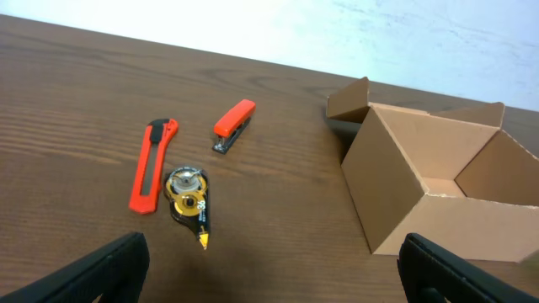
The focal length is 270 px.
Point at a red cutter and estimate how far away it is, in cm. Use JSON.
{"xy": [162, 130], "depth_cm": 34.2}
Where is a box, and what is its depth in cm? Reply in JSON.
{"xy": [442, 173], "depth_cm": 39.3}
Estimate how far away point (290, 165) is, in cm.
36.1
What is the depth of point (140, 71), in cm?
45.7
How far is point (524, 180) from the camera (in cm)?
31.3
